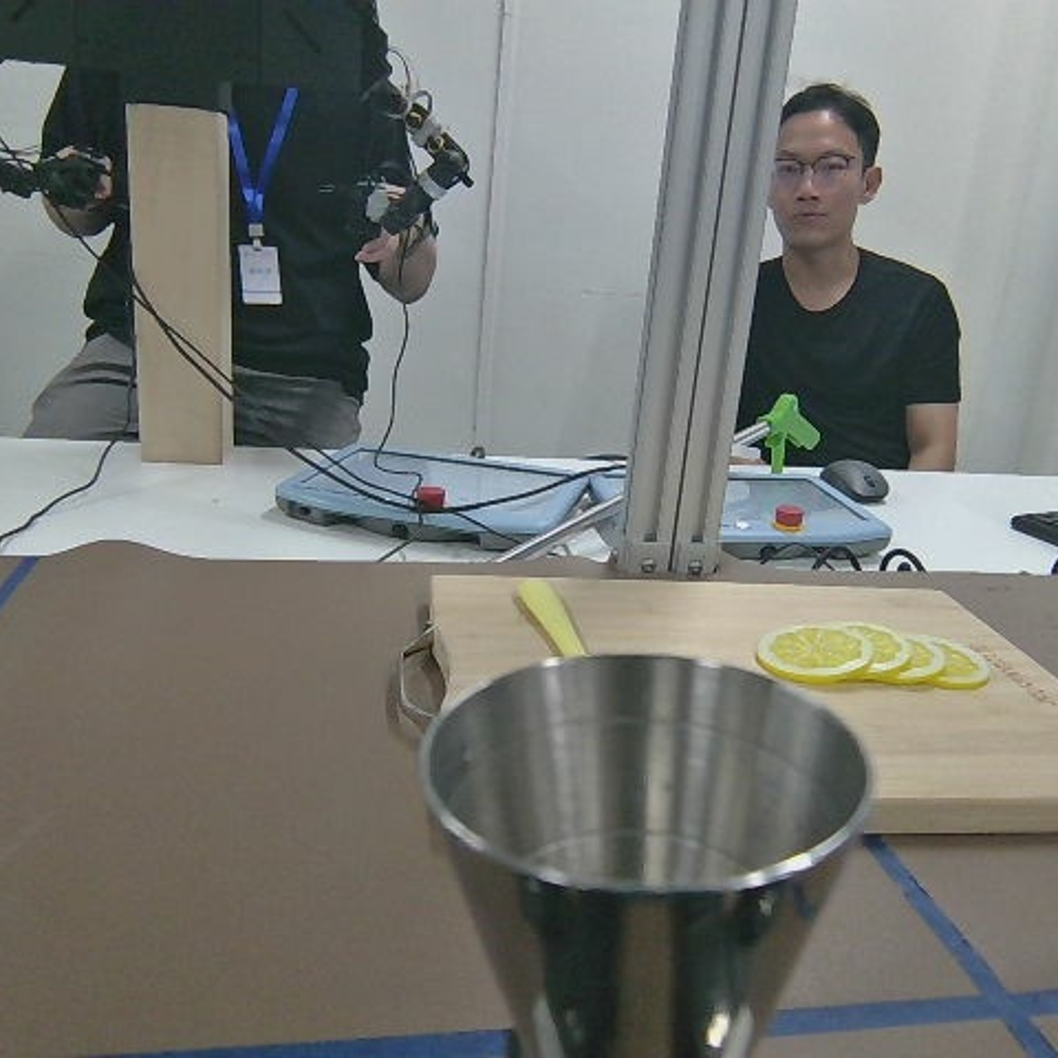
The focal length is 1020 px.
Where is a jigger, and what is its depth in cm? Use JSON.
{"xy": [651, 816], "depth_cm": 14.0}
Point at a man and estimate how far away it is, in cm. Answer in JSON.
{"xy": [851, 336], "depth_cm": 175.7}
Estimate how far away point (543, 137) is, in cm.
239.4
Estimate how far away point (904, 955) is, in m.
0.353
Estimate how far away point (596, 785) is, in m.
0.139
